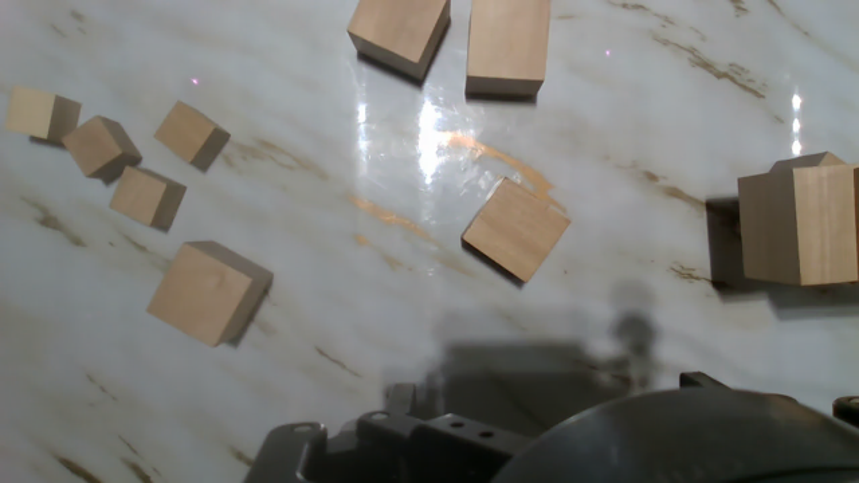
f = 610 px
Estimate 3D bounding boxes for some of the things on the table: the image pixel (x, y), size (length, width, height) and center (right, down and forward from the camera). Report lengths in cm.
1. wooden block: [208, 291]; [5.5, 5.5, 4.8]; [-13.9, 3.2, 40.5] cm
2. wooden block: [185, 130]; [3.3, 3.2, 3.0]; [-15.7, -7.0, 41.2] cm
3. wooden block: [145, 196]; [3.3, 3.3, 3.0]; [-18.7, -3.0, 41.4] cm
4. wooden block: [102, 149]; [3.3, 3.2, 2.8]; [-21.7, -6.2, 41.4] cm
5. wooden block: [34, 113]; [3.3, 3.0, 2.8]; [-25.9, -8.4, 41.5] cm

